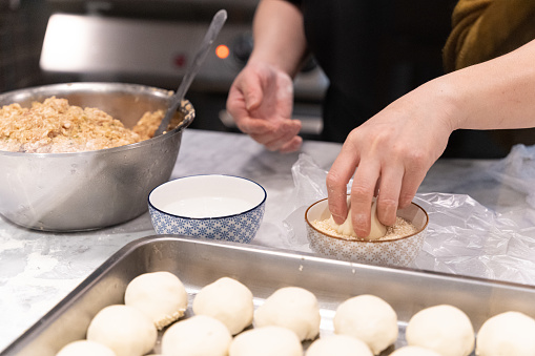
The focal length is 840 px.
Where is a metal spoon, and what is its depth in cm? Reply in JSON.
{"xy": [192, 68], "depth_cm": 95.8}
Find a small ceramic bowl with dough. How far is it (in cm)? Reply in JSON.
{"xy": [367, 248], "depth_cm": 75.6}
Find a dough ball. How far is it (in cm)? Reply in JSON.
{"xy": [290, 312], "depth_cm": 69.8}
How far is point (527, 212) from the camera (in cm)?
91.5
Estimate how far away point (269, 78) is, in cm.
109.6
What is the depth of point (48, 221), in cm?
86.2
